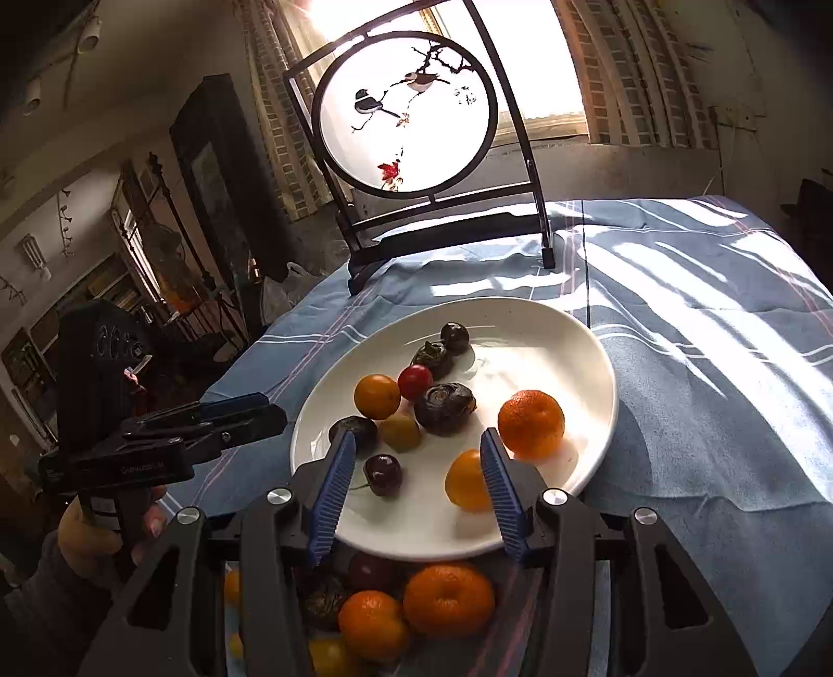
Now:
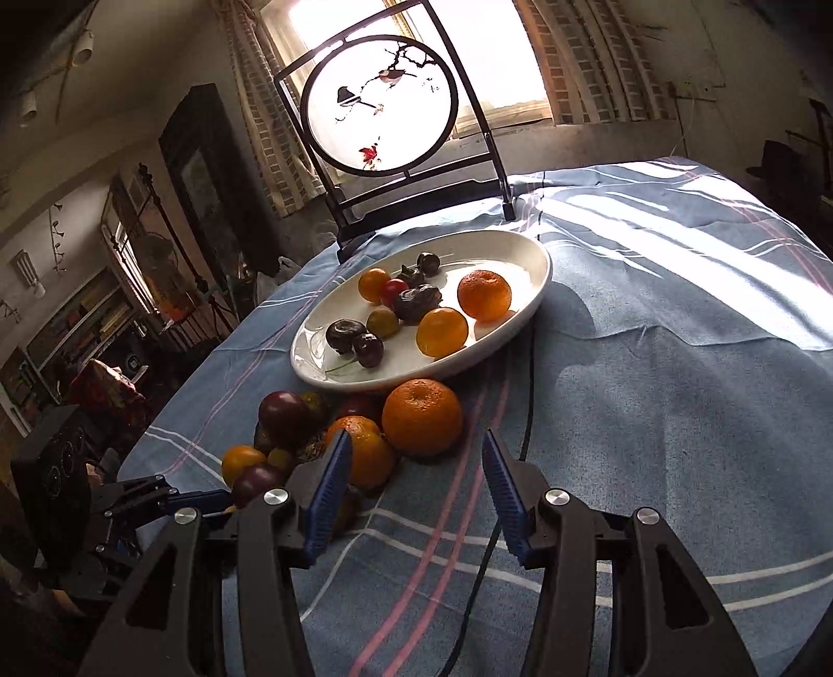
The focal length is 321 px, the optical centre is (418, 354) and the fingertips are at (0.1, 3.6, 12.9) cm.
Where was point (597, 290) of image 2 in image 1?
[662, 427]
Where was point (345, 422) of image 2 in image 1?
[363, 600]
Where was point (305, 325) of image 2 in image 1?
[307, 412]
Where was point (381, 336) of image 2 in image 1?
[399, 450]
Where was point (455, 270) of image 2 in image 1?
[488, 349]
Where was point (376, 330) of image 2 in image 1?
[393, 444]
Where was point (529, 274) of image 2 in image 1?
[586, 390]
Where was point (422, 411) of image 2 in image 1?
[452, 612]
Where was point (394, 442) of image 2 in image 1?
[417, 626]
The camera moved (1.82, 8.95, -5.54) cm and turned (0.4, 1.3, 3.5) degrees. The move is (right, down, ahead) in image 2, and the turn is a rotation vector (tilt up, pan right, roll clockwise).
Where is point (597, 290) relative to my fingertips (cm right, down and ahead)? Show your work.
Same point in image 1: (662, 427)
Lens distortion: too large to triangulate
Depth by eye ≈ 22.6 cm
Right of the camera ≈ 14.4 cm
Down from the camera ≈ -5.2 cm
From the fingertips = (right, down, depth) - fingertips = (14.4, -5.2, 22.6) - (0.1, 3.6, 12.9) = (14.3, -8.8, 9.7) cm
If I closed now, would that point be between the fingertips? no
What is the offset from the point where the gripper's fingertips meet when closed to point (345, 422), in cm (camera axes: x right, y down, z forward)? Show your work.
Same point in image 1: (363, 600)
Lens distortion: too large to triangulate
Depth by eye ≈ 17.4 cm
Right of the camera ≈ -4.1 cm
Down from the camera ≈ 3.8 cm
From the fingertips = (right, down, depth) - fingertips = (-4.1, 3.8, 17.4) - (0.1, 3.6, 12.9) = (-4.2, 0.2, 4.5) cm
If I closed now, would that point be between the fingertips? no
